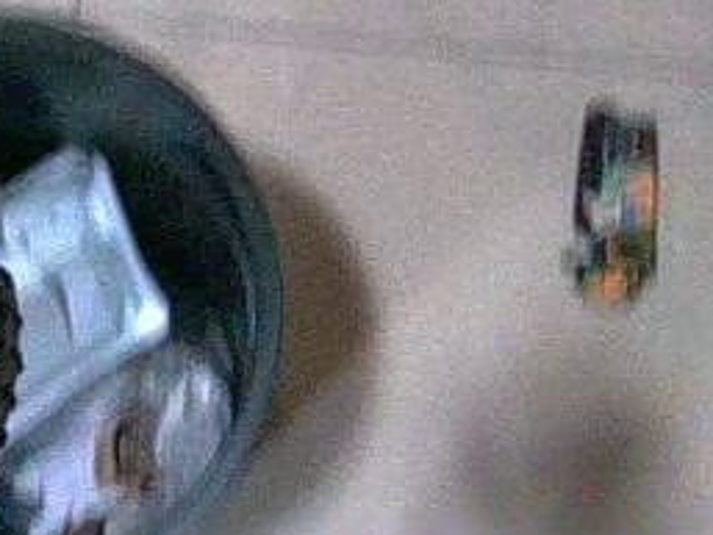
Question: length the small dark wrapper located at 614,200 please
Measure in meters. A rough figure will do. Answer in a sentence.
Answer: Based on the photo, the length of the small dark wrapper located at 614,200 is estimated at 0.12 meters.

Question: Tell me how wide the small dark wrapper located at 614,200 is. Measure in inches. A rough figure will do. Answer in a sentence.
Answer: Side to side, the width of the small dark wrapper located at 614,200 is about 2 inches.

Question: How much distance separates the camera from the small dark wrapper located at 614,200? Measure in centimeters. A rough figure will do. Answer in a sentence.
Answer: In this image, the depth of the small dark wrapper located at 614,200 is roughly 66 centimeters.

